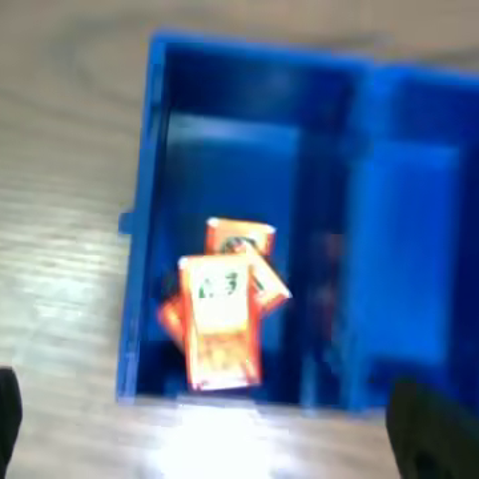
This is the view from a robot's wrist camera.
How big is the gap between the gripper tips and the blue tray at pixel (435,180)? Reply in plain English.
The blue tray at pixel (435,180) is located 10.0 inches from the end effector's fingertips.
